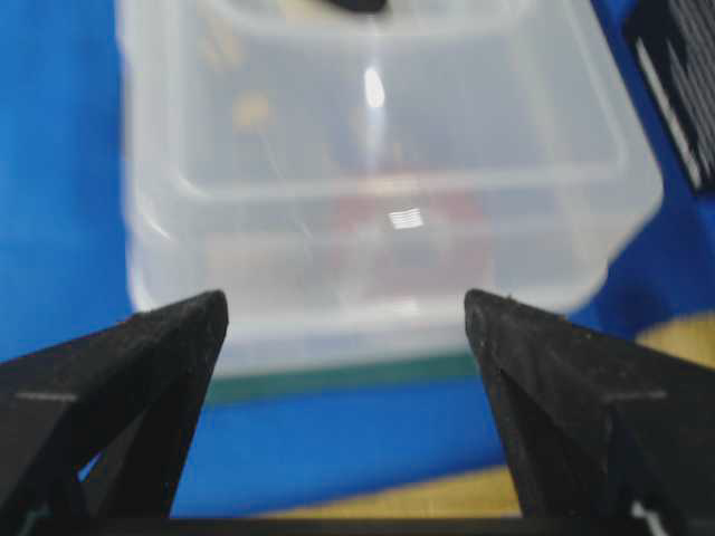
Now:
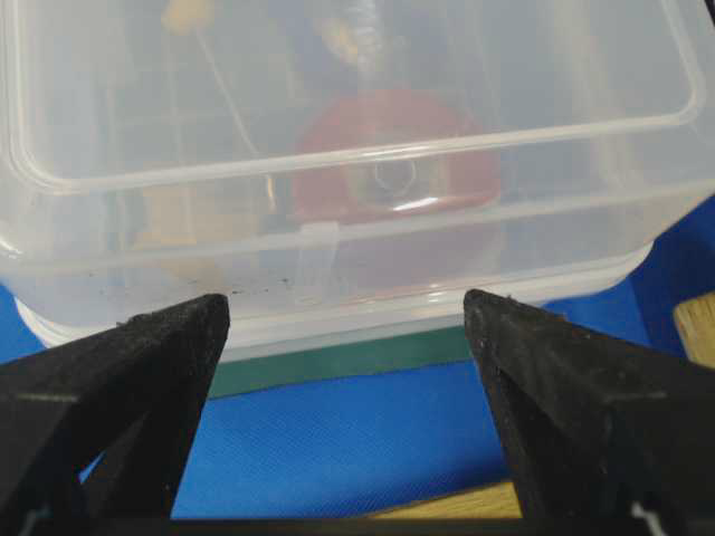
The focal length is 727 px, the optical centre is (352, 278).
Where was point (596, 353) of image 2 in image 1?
on the gripper
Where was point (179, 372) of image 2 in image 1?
on the gripper
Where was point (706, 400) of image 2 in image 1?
on the gripper
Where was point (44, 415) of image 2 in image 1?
on the gripper
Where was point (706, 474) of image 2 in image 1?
on the gripper
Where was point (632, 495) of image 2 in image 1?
on the gripper
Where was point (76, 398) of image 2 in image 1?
on the gripper
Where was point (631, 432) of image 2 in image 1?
on the gripper
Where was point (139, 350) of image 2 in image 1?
on the gripper
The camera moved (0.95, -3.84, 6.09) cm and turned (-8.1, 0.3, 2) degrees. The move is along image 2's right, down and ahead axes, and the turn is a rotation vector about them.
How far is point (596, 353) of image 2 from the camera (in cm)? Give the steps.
Same point in image 1: it moves with the camera, so can't triangulate
Depth by eye ≈ 10.6 cm
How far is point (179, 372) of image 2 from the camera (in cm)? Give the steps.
Same point in image 1: it moves with the camera, so can't triangulate
Depth by eye ≈ 12.5 cm
